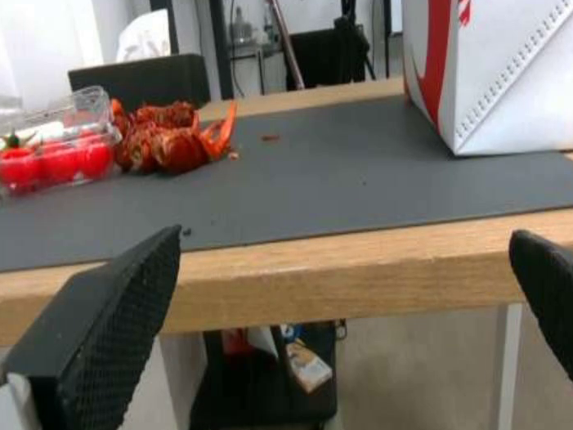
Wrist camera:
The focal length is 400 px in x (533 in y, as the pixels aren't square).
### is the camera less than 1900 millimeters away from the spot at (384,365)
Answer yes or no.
Yes.

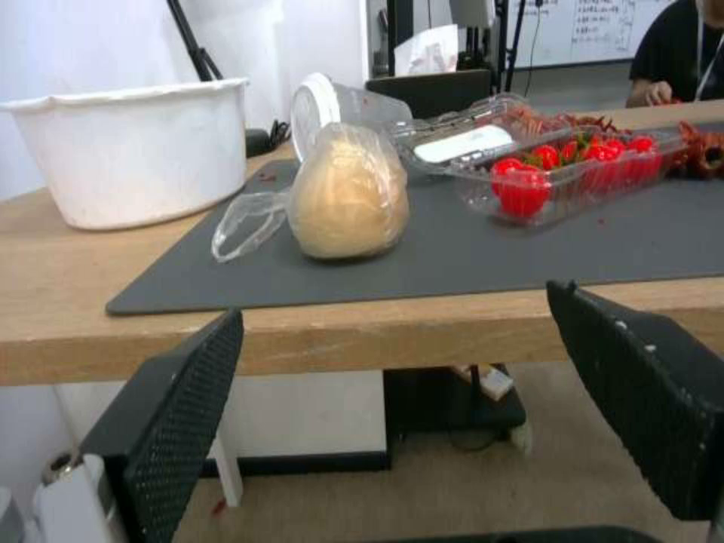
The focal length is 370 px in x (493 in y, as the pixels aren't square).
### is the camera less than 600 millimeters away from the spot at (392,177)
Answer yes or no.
Yes.

